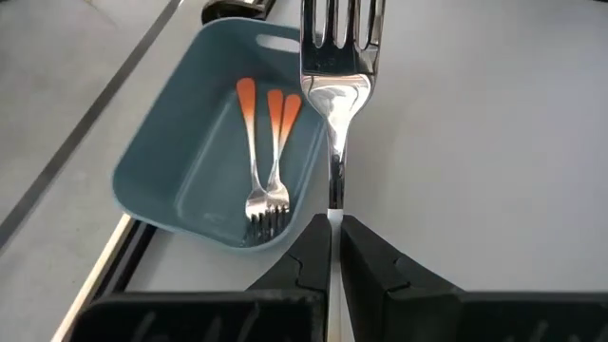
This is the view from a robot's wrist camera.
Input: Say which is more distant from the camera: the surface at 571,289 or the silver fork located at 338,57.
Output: The surface at 571,289.
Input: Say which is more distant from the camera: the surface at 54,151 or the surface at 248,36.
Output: The surface at 54,151.
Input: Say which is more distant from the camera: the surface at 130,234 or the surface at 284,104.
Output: The surface at 284,104.
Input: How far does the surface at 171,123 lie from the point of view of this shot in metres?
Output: 0.272 m.
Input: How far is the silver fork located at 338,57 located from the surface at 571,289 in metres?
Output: 0.287 m.
